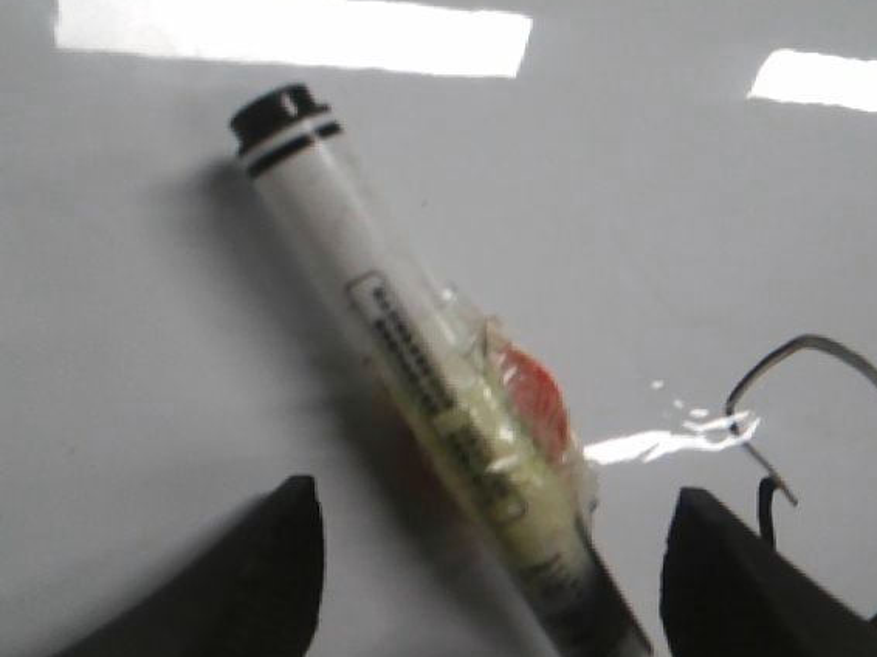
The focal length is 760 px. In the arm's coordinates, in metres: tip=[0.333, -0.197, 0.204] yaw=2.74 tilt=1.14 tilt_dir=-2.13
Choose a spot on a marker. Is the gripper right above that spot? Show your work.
Marker: at (481, 403)
Spot straight below the gripper: (484, 551)
Gap right in the picture ≈ -0.007 m
Gap up in the picture ≈ 0.017 m
Picture right, in the arm's axes = (cos(yaw), sin(yaw)) = (cos(2.74), sin(2.74)) = (-0.920, 0.391)
Picture up, in the arm's axes = (-sin(yaw), cos(yaw)) = (-0.391, -0.920)
Move = gap right * picture right + gap up * picture up = -0.007 * (-0.920, 0.391) + 0.017 * (-0.391, -0.920) = (0.000, -0.018) m
New position = tip + move = (0.333, -0.197) + (0.000, -0.018) = (0.333, -0.215) m
Length of the move = sqrt(0.000^2 + (-0.018)^2) = 0.018 m
Lined up (within 0.02 m)? 0.018 < 0.02, so yes
